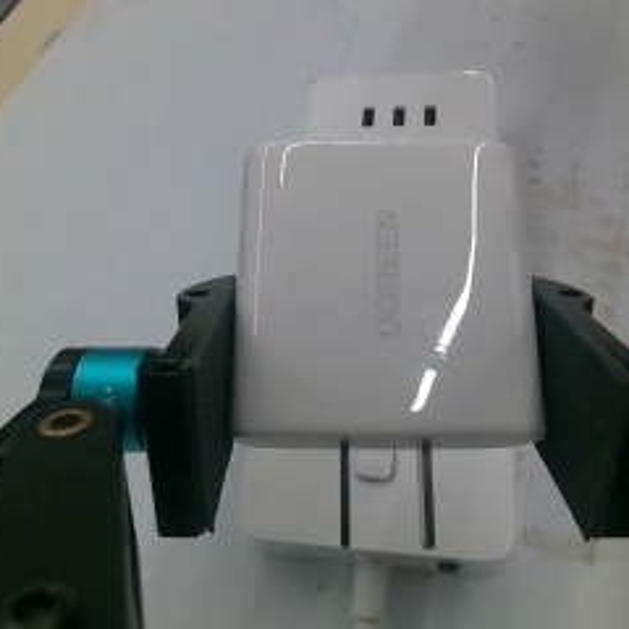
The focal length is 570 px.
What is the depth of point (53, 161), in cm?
31.9
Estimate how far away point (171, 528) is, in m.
0.082
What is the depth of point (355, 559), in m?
0.181
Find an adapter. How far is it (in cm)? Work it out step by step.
Position in the image: (386, 323)
Edges: (239, 260), (522, 260)
Span in the image = 522 - 239 = 283 px
Real span ≈ 4.8 cm
Distance from the camera = focal length × real span / span in the image = 570 × 4.8 / 283 = 9.7 cm
